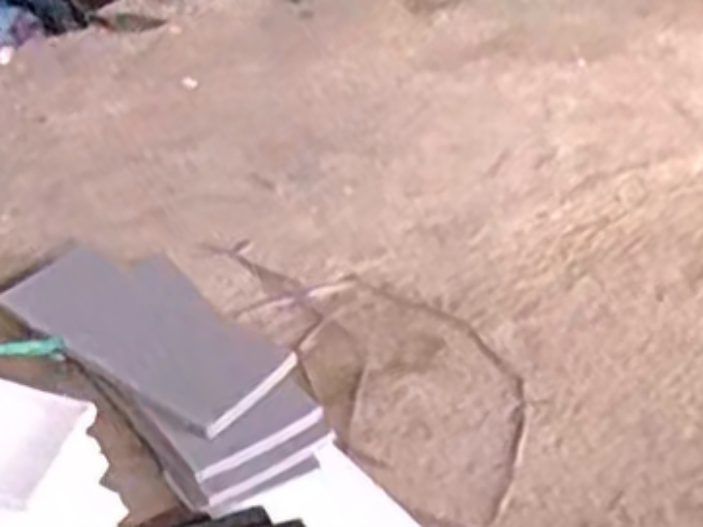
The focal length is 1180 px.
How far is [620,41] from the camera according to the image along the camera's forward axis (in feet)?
5.16

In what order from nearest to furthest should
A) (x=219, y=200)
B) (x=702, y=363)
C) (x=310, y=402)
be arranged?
(x=310, y=402) → (x=702, y=363) → (x=219, y=200)

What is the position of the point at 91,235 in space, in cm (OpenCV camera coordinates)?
(-27.6, -3.0, 123.9)

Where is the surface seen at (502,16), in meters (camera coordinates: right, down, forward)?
(0.200, -0.334, 1.646)

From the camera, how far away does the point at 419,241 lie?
128.9 cm

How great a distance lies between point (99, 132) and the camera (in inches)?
54.78

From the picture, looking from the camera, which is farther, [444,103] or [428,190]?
[444,103]

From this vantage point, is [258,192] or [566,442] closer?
[566,442]

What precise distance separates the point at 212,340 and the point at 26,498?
1.013ft

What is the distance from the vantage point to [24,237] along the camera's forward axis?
1.23 m

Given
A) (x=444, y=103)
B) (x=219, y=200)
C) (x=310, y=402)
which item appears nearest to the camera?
(x=310, y=402)

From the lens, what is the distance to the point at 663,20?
1621 mm

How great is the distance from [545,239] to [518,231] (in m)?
0.03

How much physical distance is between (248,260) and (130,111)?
12.14 inches

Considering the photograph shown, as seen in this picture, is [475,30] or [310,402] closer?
[310,402]

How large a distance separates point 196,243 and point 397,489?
37.7 centimetres

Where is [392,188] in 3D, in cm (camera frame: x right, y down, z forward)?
(4.3, -8.4, 134.4)

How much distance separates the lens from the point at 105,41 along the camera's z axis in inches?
61.09

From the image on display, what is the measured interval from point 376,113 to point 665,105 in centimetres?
33.7

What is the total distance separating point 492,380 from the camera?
1.12m

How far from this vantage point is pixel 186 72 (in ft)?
4.91

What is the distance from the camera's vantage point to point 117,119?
4.639ft

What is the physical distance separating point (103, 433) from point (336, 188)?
1.669 feet
